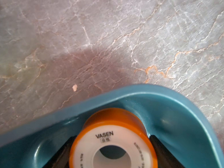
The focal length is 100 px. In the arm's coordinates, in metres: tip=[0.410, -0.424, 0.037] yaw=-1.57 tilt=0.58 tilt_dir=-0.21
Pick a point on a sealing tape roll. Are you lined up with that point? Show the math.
Sealing tape roll: at (113, 130)
Going straight down, the gripper lands at: (109, 132)
Gap right in the image ~ -0.003 m
Gap up in the image ~ 0.019 m
Image right, in the arm's axes = (cos(yaw), sin(yaw)) = (cos(-1.57), sin(-1.57)) = (0.001, -1.000)
Image up, in the arm's axes = (-sin(yaw), cos(yaw)) = (1.000, 0.001)
Move = gap right * image right + gap up * image up = -0.003 * (0.001, -1.000) + 0.019 * (1.000, 0.001) = (0.019, 0.003) m
New position = tip + move = (0.410, -0.424) + (0.019, 0.003) = (0.429, -0.421) m
Distance to move = sqrt(0.019**2 + 0.003**2) = 0.019 m
Lined up (within 0.02 m)? 0.019 < 0.02, so yes
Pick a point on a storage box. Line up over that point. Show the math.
Storage box: at (169, 95)
Going straight down, the gripper lands at: (109, 132)
Gap right in the image ~ 0.029 m
Gap up in the image ~ 0.040 m
Image right, in the arm's axes = (cos(yaw), sin(yaw)) = (cos(-1.57), sin(-1.57)) = (0.001, -1.000)
Image up, in the arm's axes = (-sin(yaw), cos(yaw)) = (1.000, 0.001)
Move = gap right * image right + gap up * image up = 0.029 * (0.001, -1.000) + 0.040 * (1.000, 0.001) = (0.040, -0.029) m
New position = tip + move = (0.410, -0.424) + (0.040, -0.029) = (0.450, -0.453) m
Distance to move = sqrt(0.040**2 + (-0.029)**2) = 0.049 m
Lined up to begin with (within 0.02 m)? 0.049 >= 0.02, so no
